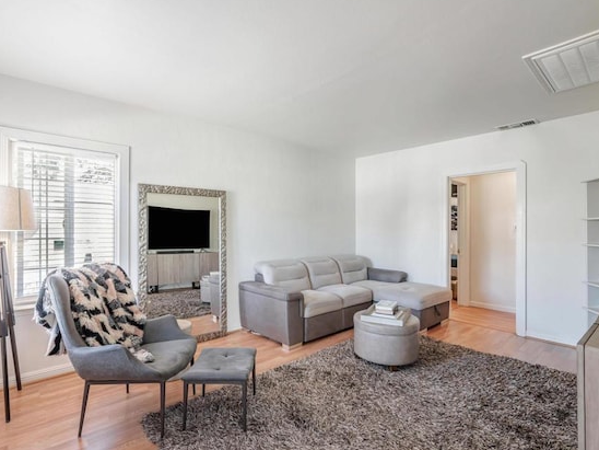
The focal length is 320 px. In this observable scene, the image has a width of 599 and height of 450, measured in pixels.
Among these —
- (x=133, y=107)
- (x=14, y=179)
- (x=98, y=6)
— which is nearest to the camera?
(x=98, y=6)

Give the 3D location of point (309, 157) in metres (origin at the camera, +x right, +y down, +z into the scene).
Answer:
(0.15, -1.02, 4.86)

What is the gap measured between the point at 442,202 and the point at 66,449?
4597mm

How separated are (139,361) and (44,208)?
1773 millimetres

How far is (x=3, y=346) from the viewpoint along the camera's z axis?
218 centimetres

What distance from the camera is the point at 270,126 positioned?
384 cm

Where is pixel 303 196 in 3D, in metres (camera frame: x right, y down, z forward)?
(0.05, -0.42, 4.76)

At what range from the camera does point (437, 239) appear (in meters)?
4.57

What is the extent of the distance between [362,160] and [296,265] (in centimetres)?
235

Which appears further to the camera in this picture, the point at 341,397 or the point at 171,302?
the point at 171,302

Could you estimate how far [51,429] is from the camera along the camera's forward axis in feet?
6.55

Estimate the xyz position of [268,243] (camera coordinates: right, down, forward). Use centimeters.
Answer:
(-42, 25, 429)

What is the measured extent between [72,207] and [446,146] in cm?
449

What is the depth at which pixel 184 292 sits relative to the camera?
137 inches

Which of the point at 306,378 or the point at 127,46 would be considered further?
the point at 306,378

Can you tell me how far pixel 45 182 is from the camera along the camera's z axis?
2.72 meters

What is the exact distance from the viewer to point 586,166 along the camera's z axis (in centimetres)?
341

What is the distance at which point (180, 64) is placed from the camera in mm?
2362

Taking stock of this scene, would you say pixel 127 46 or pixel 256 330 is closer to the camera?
pixel 127 46

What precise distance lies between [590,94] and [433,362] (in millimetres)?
2762

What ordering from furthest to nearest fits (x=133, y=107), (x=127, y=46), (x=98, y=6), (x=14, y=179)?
(x=133, y=107), (x=14, y=179), (x=127, y=46), (x=98, y=6)

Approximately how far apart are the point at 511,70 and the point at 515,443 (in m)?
2.53

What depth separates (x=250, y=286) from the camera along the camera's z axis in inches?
148
